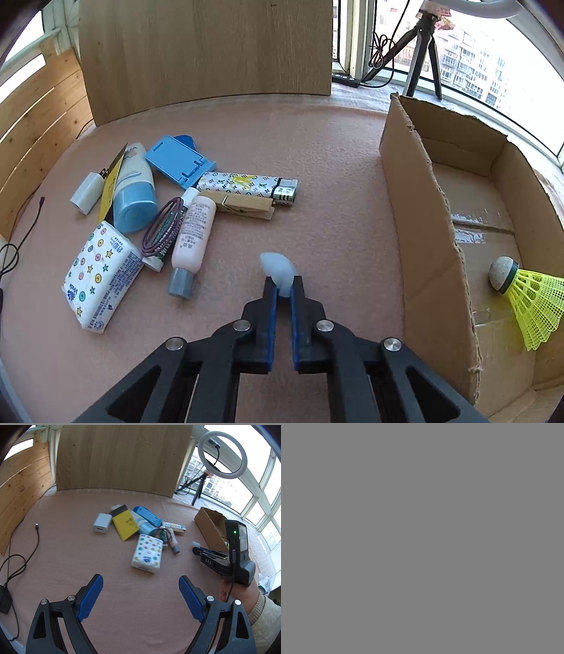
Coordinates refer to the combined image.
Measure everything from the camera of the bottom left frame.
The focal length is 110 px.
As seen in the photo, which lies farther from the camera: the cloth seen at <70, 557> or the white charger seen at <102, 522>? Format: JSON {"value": "white charger"}
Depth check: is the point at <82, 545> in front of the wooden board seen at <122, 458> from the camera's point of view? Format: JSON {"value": true}
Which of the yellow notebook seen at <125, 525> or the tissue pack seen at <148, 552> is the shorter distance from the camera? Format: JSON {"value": "tissue pack"}
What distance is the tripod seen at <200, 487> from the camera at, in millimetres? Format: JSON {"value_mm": 442}
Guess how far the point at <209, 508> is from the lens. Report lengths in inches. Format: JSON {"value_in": 21.0}
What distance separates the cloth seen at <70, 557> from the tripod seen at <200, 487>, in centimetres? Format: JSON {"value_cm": 61.1}
